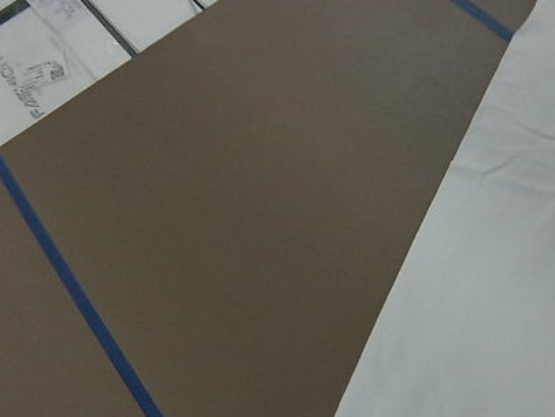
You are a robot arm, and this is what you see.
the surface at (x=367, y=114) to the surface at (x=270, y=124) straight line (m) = 0.080
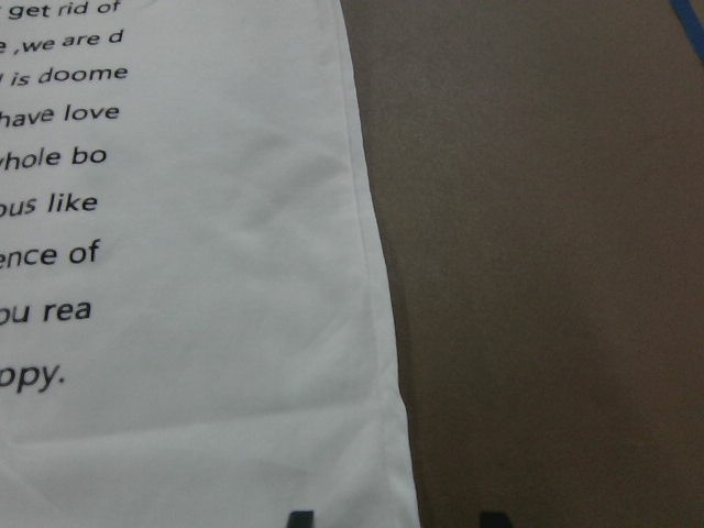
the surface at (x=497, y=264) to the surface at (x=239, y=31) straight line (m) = 0.160
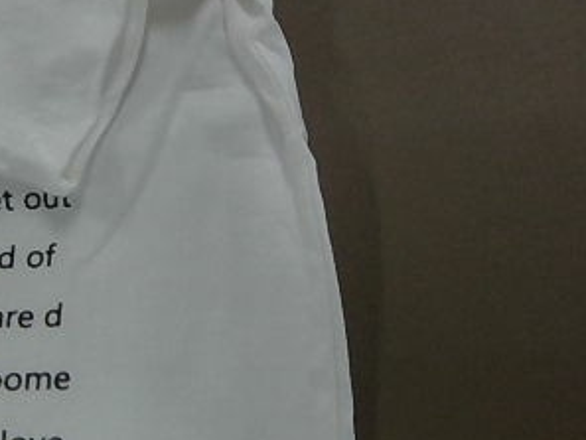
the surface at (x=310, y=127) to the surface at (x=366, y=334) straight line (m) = 0.079
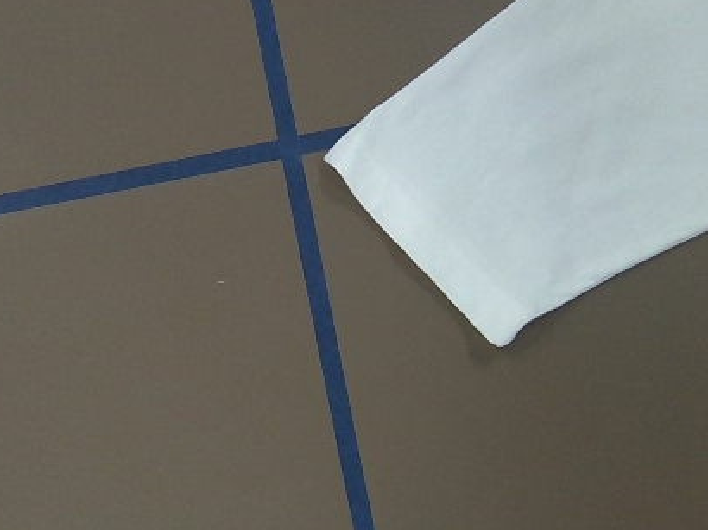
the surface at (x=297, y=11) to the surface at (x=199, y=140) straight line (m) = 0.081
